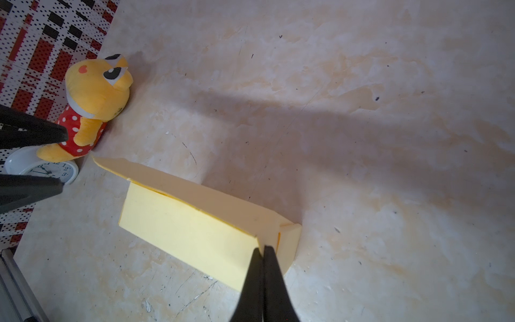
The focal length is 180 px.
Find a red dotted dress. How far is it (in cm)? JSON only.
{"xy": [68, 120], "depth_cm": 32.1}
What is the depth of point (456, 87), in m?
0.18
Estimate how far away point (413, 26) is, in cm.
20.2
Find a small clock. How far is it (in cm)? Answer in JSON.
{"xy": [52, 170], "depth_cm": 35.1}
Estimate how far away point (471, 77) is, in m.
0.18
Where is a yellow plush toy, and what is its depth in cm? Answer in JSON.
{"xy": [99, 79], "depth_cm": 29.9}
